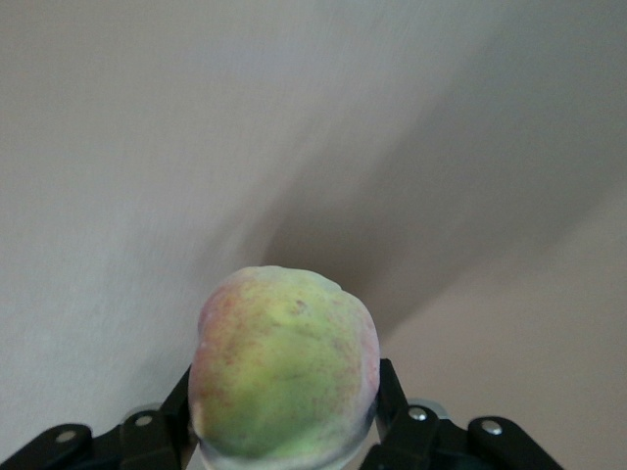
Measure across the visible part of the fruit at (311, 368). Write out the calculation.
Physical size ≈ 6.2 cm
Edge pixels: (191, 368), (378, 368)
Size in the image = 378 − 191 = 187 px
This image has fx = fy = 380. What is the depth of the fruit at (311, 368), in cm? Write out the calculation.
Distance = focal length × physical size ÷ size in the image = 380 × 6.2 ÷ 187 = 12.6 cm
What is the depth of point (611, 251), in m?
0.20
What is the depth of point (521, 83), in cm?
17.4
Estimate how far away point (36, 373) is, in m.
0.20
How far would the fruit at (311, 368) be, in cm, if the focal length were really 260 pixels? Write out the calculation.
Distance = focal length × physical size ÷ size in the image = 260 × 6.2 ÷ 187 = 8.6 cm
